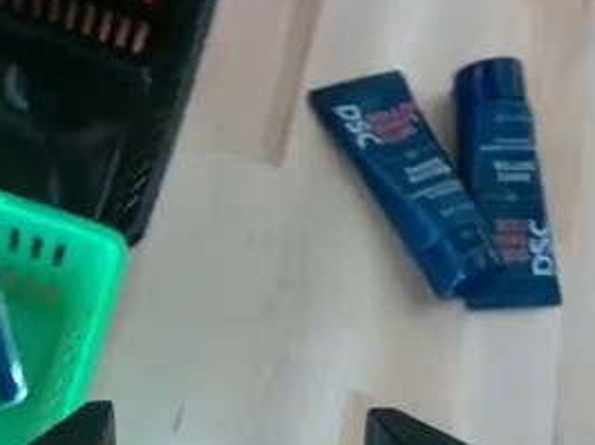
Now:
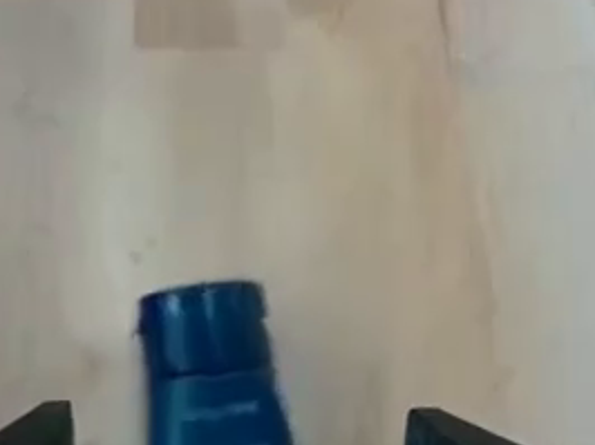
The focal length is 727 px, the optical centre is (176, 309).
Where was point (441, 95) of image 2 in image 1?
[577, 44]
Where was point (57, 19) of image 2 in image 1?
out of view
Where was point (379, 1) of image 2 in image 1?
out of view
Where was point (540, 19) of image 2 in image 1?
out of view
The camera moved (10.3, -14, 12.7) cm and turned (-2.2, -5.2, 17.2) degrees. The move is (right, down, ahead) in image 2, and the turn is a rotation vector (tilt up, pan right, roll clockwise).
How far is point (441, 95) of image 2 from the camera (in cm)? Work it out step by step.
Same point in image 1: (577, 44)
Lens distortion: small
With the camera's turn undone = (577, 44) rotated by (2.2, 5.2, -17.2) degrees = (565, -128)
Disparity in y = -128 - 95 = -223 px
Pixels from centre = -128 - 309 = -437 px
Depth = (focal length * move down - pixels from centre * move ahead) / disparity = (727 * (-14) - (-437) * 12.7) / (-223) = (-10178 - (-5549.9)) / (-223) = -4628.1 / (-223) = 20.8 cm
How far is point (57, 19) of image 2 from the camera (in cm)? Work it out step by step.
Same point in image 1: out of view, so can't triangulate
Depth: about 20.5 cm
